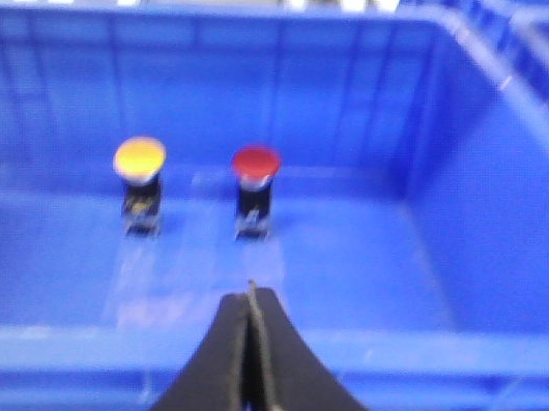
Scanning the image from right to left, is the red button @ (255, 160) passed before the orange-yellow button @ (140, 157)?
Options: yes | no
yes
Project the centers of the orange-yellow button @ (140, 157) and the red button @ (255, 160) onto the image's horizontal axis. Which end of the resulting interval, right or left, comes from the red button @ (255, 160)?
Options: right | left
right
